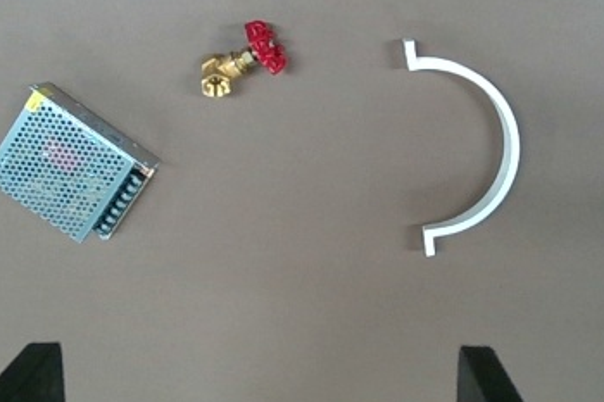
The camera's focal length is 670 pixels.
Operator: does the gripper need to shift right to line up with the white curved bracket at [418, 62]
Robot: Yes
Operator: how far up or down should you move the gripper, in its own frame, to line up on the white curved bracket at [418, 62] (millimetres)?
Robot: Up 83 millimetres
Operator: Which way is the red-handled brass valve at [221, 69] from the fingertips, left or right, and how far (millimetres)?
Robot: Left 61 millimetres
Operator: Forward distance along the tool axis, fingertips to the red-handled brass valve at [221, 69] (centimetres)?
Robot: Approx. 43.2 centimetres
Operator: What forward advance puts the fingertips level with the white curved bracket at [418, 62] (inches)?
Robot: Approx. 16.8 inches
